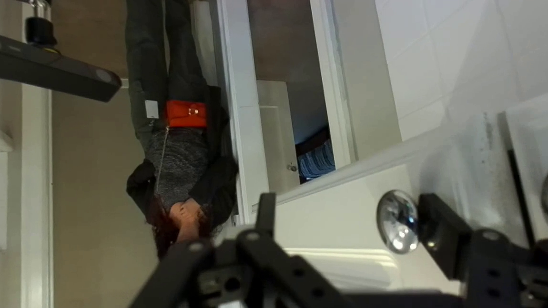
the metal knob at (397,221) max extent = 0.032 m.
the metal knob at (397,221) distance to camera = 0.175 m.
